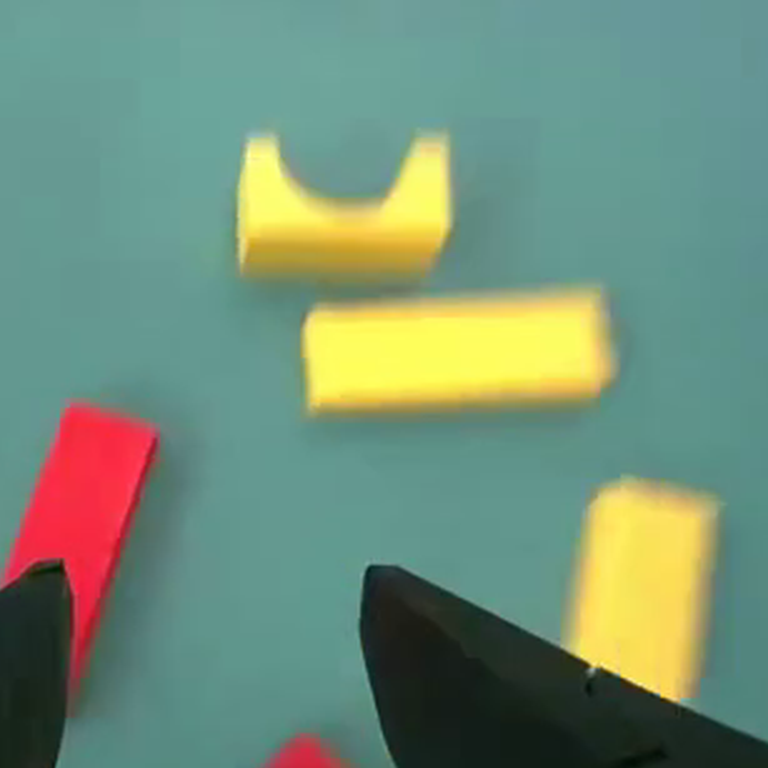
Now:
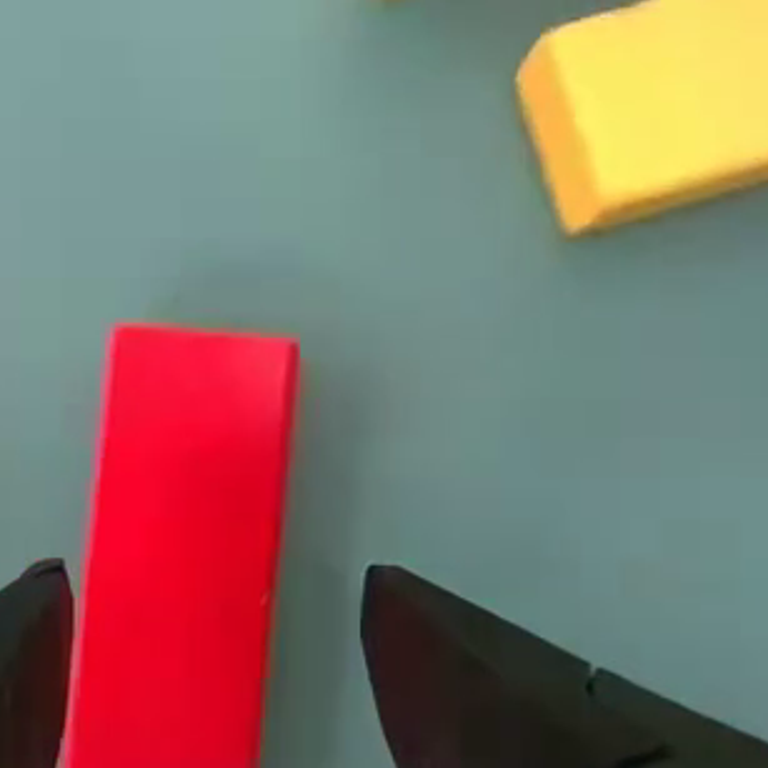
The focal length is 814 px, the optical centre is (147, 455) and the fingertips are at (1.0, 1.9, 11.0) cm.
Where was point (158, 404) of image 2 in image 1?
[78, 455]
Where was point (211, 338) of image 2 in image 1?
[117, 420]
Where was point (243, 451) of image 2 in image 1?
[113, 496]
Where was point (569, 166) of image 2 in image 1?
[311, 373]
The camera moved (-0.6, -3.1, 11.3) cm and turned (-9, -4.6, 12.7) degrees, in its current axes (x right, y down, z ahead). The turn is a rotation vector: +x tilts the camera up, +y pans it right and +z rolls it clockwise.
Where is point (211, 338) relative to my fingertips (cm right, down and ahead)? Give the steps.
In image 1: (117, 420)
Lens distortion: small
With the camera's turn undone = (117, 420) rotated by (9, 4.6, -12.7) degrees = (161, 291)
Shift in x = 161 - 211 = -50 px
Pixels from centre = 161 - 147 = 14 px
Depth = (focal length * move right - pixels from centre * move ahead) / shift = (814 * (-0.6) - 14 * 11.3) / (-50) = (-488.4 - 158.2) / (-50) = -646.6 / (-50) = 12.9 cm
Right of the camera = (x - centre x) * depth / focal length = (211 - 147) * 12.9 / 814 = 1.0 cm
Down from the camera = (y - centre y) * depth / focal length = (338 - 455) * 12.9 / 814 = -1.9 cm
From the fingertips = (right, down, depth) - fingertips = (1.0, -1.9, 12.9) - (1.0, 1.9, 11.0) = (0.0, -3.8, 1.9) cm
Is that point where the fingertips would close? no
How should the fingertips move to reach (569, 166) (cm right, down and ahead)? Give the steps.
In image 1: (311, 373)
Lens distortion: small
With the camera's turn undone = (311, 373) rotated by (9, 4.6, -12.7) degrees = (348, 195)
Shift in x = 348 - 569 = -221 px
Pixels from centre = 348 - 147 = 201 px
Depth = (focal length * move right - pixels from centre * move ahead) / shift = (814 * (-0.6) - 201 * 11.3) / (-221) = (-488.4 - 2271.3) / (-221) = -2759.7 / (-221) = 12.5 cm
Right of the camera = (x - centre x) * depth / focal length = (569 - 147) * 12.5 / 814 = 6.5 cm
Down from the camera = (y - centre y) * depth / focal length = (166 - 455) * 12.5 / 814 = -4.4 cm
From the fingertips = (right, down, depth) - fingertips = (6.5, -4.4, 12.5) - (1.0, 1.9, 11.0) = (5.5, -6.3, 1.5) cm
Is that point where the fingertips would close? no
